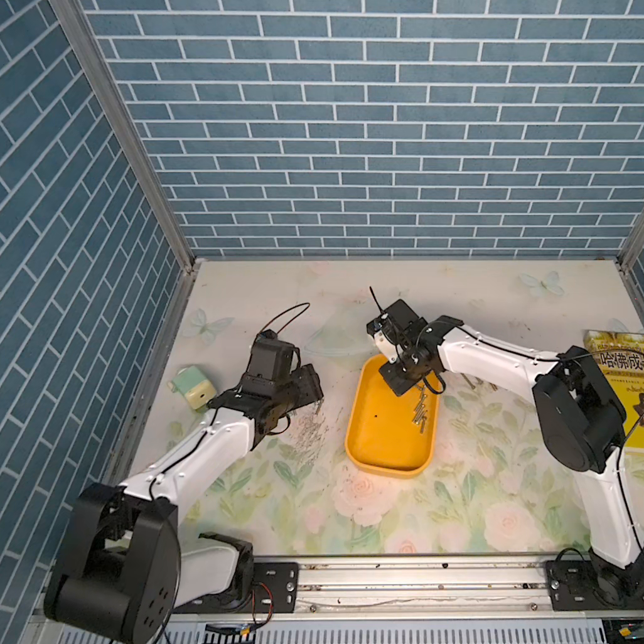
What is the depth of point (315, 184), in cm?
109.3
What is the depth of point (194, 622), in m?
0.72
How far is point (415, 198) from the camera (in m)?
1.13
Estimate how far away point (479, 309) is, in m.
1.12
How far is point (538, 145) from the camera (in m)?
1.01
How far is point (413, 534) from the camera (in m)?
0.81
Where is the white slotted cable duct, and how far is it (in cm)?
(575, 634), 71.6 cm
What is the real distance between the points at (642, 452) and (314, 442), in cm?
63.9
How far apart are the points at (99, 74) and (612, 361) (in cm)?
117.3
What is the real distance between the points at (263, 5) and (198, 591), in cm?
90.3
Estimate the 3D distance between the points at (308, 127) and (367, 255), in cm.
39.6
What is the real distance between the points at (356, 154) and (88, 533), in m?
0.83
